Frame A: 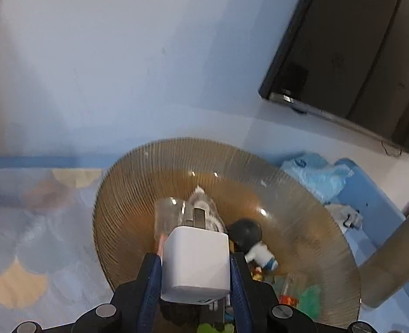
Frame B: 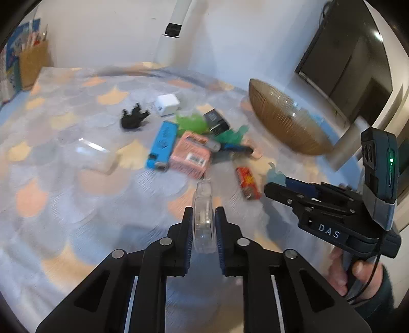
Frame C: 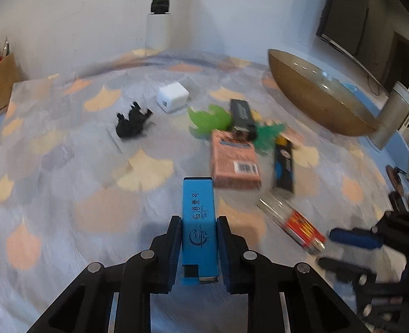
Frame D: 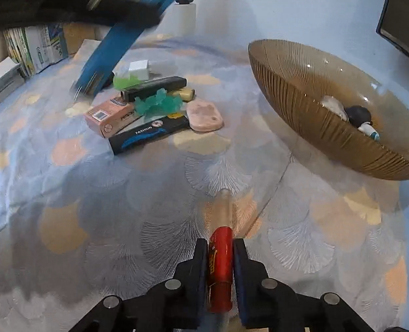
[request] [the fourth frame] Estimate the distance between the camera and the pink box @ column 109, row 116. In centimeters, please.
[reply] 19.2 centimeters
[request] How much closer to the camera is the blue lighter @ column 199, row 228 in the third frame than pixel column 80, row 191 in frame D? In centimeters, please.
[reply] 4.1 centimeters
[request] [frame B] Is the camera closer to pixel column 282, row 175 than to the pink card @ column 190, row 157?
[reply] no
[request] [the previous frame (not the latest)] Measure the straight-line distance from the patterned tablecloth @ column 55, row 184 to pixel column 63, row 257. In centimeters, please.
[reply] 7.1 centimeters
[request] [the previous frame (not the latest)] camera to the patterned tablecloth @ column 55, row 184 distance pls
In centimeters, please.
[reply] 12.3 centimeters
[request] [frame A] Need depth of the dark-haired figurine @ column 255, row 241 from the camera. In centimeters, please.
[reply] 28.6 centimeters
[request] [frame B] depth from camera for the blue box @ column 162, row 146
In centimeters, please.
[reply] 17.8 centimeters
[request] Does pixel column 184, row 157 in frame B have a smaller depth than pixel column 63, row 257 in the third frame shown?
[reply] no
